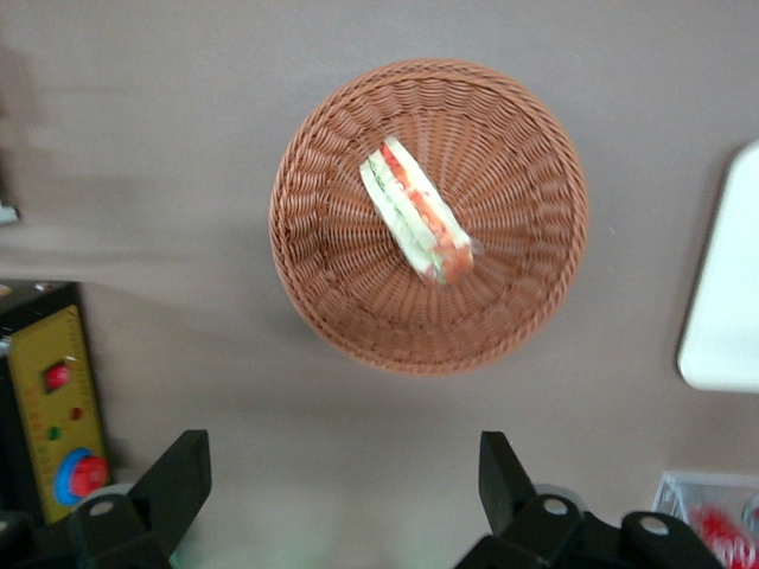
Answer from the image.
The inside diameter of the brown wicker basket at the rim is 27.1 cm.
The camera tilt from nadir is 16°.
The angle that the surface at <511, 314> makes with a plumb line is 34°.
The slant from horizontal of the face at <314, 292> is 63°.
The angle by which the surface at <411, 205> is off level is 55°.
